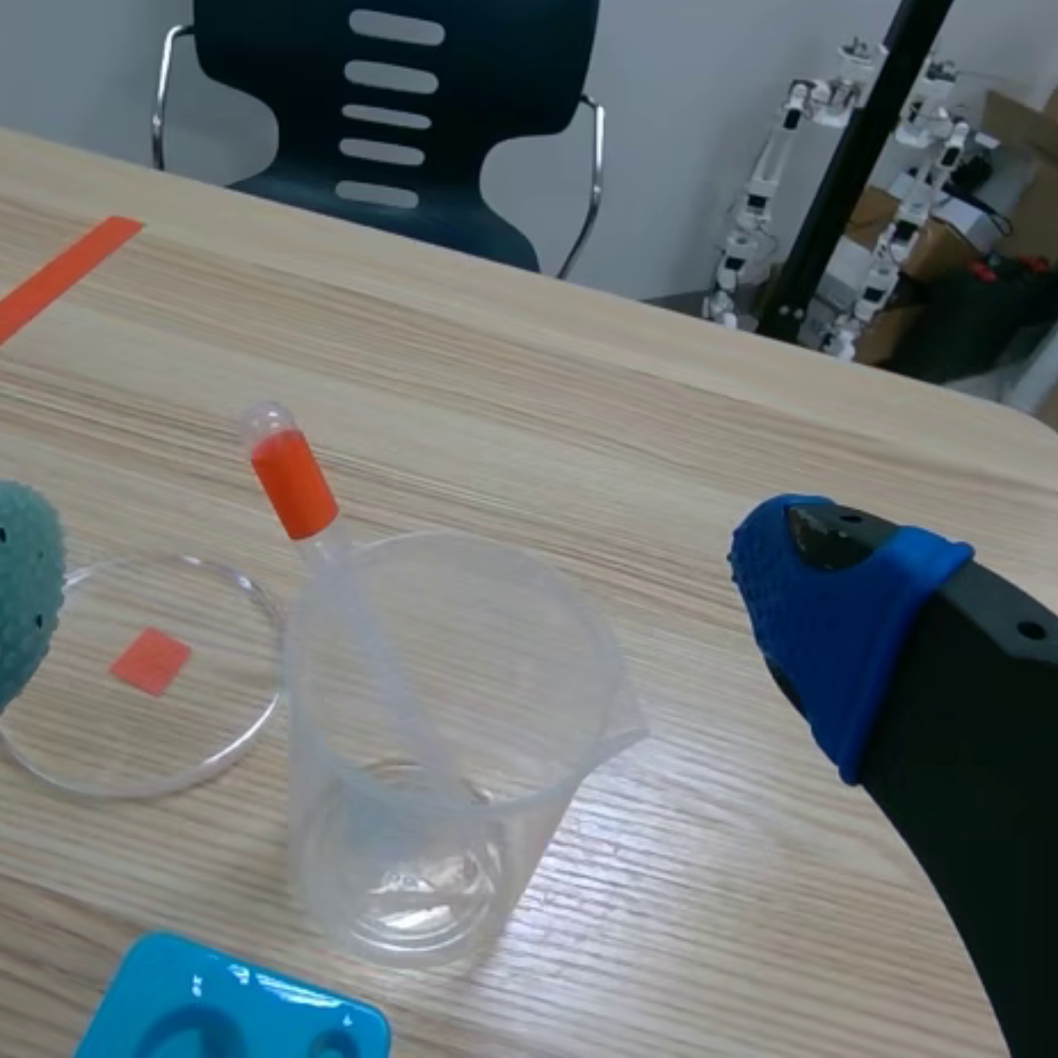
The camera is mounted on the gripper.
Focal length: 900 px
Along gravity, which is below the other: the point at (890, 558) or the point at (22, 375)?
the point at (22, 375)

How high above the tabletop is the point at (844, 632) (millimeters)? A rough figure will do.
185 mm

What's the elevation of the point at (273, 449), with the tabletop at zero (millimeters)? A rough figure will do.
123 mm

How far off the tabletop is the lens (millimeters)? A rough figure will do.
252 mm

